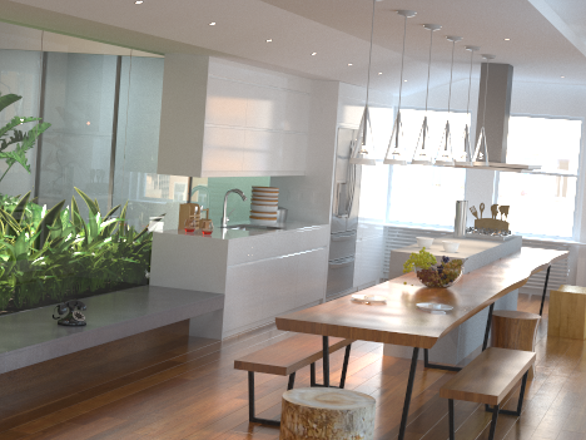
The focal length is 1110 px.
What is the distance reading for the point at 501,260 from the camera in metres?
9.89

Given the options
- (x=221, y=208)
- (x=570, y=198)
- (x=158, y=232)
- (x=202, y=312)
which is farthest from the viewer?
(x=570, y=198)

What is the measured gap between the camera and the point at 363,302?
669 centimetres

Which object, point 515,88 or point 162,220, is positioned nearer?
point 162,220

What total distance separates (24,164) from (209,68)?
81.7 inches

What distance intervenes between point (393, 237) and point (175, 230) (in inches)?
186

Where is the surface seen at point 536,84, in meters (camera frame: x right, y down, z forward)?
(2.91, -1.62, 13.06)

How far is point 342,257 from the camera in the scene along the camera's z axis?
11.8 metres

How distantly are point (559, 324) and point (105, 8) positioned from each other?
219 inches

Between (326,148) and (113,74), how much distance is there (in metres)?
3.36

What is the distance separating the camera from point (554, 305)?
1017cm

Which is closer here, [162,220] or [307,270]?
[162,220]

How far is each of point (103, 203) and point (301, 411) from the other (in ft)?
11.8

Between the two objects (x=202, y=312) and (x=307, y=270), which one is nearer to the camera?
(x=202, y=312)

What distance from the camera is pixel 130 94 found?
28.4 ft

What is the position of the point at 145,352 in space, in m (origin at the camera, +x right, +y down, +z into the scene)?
(-1.08, 0.98, 8.34)

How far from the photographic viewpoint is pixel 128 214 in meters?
8.82

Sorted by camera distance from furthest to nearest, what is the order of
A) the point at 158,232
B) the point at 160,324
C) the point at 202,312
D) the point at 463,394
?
the point at 158,232 → the point at 202,312 → the point at 160,324 → the point at 463,394

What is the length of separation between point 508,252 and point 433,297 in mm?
3624

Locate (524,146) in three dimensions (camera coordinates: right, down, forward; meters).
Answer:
(2.80, -0.89, 13.28)

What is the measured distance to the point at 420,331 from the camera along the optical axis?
5777mm

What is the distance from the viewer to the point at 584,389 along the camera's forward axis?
26.1 feet

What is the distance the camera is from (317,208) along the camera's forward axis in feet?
37.2
